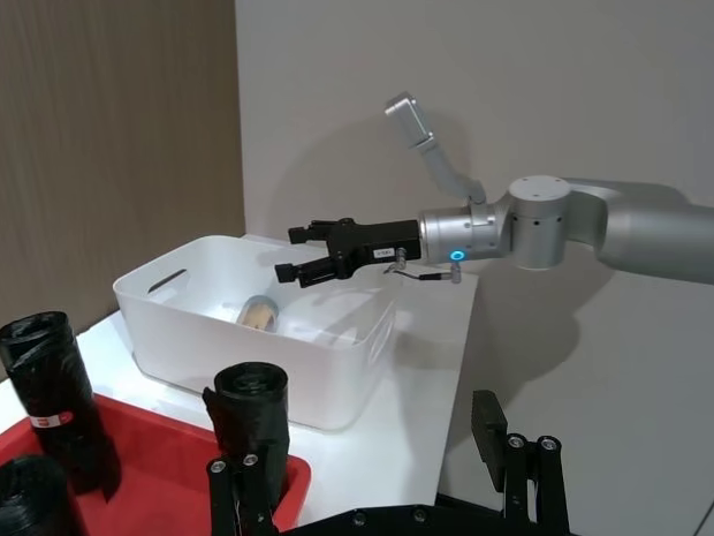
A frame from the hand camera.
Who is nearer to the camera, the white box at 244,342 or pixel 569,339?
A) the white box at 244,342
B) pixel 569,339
A
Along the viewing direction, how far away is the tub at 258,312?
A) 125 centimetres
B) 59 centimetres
B
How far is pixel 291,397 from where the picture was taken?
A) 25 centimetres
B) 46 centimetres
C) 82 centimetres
B
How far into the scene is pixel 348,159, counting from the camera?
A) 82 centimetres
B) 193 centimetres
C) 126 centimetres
A
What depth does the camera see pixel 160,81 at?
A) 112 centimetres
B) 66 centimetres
B
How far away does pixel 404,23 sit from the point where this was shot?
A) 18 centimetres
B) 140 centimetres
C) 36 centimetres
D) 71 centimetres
D
